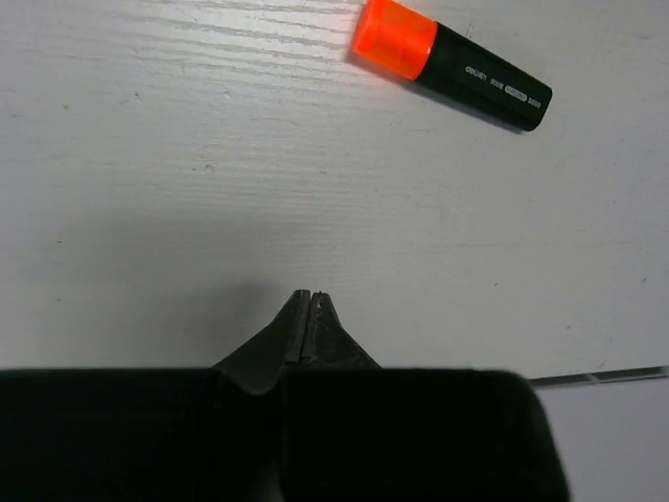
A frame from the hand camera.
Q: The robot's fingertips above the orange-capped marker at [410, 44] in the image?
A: No.
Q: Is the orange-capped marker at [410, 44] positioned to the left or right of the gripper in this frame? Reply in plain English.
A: For alignment with the orange-capped marker at [410, 44], the direction of travel is right.
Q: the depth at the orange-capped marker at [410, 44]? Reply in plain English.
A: In this image, the depth of the orange-capped marker at [410, 44] is roughly 17.9 centimeters.
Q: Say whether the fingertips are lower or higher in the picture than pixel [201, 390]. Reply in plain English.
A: The fingertips are higher in the picture.
